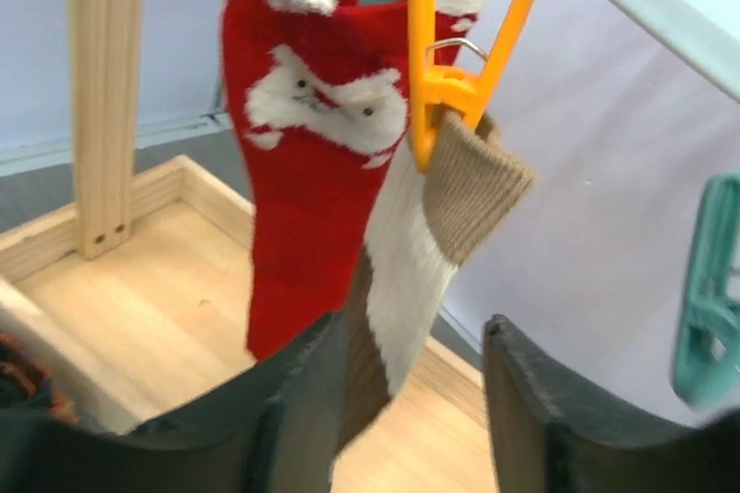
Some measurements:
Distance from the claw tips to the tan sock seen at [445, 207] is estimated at 3.4cm.
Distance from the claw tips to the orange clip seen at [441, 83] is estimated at 6.4cm.
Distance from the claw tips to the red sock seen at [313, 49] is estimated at 9.3cm.
